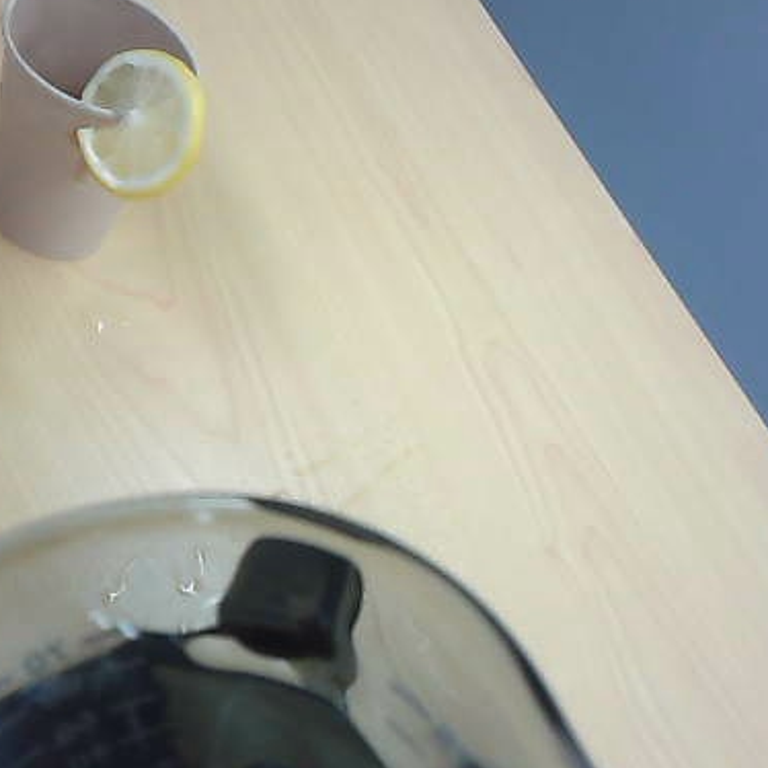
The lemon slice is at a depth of 333 millimetres.
